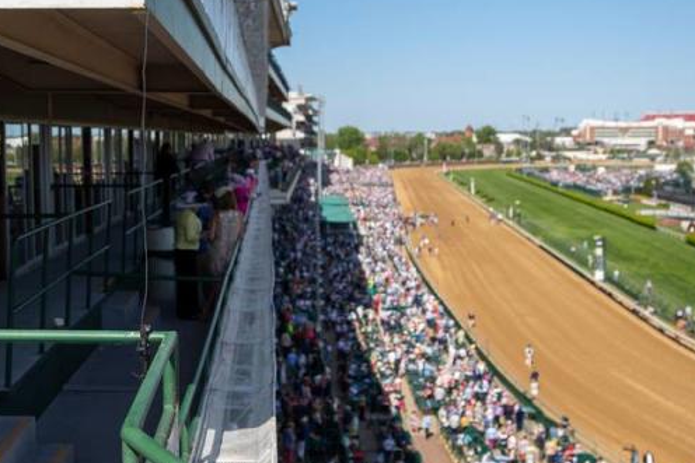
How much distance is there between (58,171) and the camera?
1260cm

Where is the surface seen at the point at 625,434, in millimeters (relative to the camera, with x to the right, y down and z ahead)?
(8163, 6004, 24444)

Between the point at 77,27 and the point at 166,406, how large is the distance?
2888 mm

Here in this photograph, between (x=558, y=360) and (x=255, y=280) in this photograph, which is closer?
(x=255, y=280)

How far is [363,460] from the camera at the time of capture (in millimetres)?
16991

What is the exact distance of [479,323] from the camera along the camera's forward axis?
37663 mm

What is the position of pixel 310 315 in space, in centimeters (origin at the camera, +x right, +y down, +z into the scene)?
(-120, 264, 2516)

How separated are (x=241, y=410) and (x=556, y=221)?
67593 mm

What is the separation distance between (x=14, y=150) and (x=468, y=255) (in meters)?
47.4

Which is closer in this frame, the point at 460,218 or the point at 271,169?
the point at 271,169

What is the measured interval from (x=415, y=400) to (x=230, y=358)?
16951mm

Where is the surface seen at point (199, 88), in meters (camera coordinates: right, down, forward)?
(-1.79, -1.72, 9.51)

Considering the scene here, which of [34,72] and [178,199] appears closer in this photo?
[34,72]

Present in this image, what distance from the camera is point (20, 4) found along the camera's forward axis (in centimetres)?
300

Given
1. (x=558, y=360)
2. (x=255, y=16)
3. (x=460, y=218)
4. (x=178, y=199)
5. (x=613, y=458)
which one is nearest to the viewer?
(x=178, y=199)

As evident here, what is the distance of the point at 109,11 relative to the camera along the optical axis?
13.2 feet

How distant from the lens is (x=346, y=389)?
22602 mm

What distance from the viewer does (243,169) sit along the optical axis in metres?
24.9

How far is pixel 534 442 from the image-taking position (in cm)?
2137

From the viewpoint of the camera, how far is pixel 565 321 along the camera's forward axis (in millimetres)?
39051

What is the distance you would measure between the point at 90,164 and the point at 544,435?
14.2 meters

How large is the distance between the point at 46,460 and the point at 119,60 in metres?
3.52

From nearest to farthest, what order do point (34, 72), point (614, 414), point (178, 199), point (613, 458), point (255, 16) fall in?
point (34, 72) < point (178, 199) < point (255, 16) < point (613, 458) < point (614, 414)
